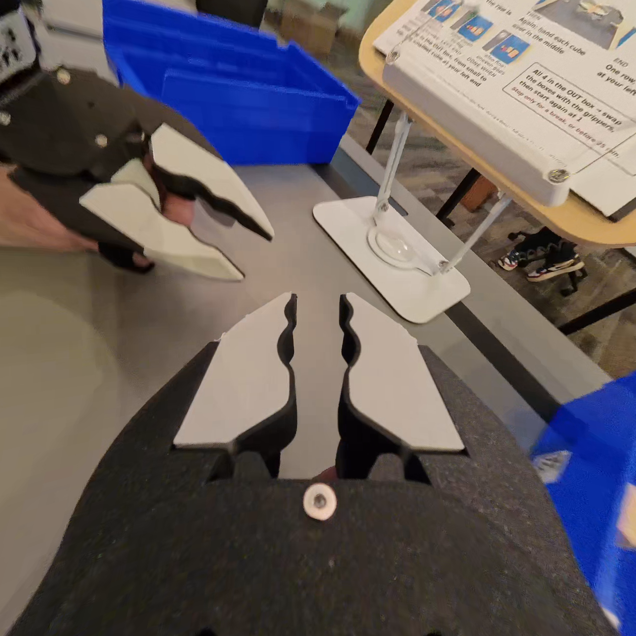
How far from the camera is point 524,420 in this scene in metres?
0.290

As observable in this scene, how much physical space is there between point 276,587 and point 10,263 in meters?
0.309

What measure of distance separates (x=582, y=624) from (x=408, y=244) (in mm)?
399

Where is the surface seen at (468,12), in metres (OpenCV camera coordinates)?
(0.145, -0.294, 0.257)

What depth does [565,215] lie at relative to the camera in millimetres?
210

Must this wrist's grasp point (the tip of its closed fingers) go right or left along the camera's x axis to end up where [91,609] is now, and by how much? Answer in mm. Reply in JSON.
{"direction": "left", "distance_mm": 33}

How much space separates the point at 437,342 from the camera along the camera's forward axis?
317 mm

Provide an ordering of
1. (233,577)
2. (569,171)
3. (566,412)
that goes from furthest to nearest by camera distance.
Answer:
(566,412), (569,171), (233,577)

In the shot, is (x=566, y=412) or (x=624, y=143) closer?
(x=624, y=143)

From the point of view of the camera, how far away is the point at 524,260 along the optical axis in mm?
2045

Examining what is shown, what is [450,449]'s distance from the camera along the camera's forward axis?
0.062 metres

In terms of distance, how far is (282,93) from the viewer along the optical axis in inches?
13.17

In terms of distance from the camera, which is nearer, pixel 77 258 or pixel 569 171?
pixel 569 171

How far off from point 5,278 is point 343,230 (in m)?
0.341

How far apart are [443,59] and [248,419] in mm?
359

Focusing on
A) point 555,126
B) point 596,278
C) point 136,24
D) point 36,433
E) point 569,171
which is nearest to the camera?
point 36,433

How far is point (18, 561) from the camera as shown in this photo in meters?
0.134

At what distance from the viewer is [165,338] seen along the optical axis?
22.0 centimetres

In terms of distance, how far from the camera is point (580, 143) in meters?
0.210

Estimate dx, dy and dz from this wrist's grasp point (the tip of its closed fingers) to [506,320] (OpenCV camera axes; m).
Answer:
(0.272, 0.014, 0.243)

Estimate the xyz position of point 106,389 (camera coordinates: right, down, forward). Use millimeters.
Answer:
(-149, 50, 188)

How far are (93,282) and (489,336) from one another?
17.28 inches

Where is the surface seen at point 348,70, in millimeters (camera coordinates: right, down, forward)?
(425, -3465, 3739)

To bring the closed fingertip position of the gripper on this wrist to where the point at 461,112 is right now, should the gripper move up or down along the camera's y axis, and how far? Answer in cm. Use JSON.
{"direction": "up", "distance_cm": 16.4}

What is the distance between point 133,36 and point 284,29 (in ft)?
15.704

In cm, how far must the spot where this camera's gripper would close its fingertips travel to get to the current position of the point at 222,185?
10.2

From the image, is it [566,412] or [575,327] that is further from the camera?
[575,327]
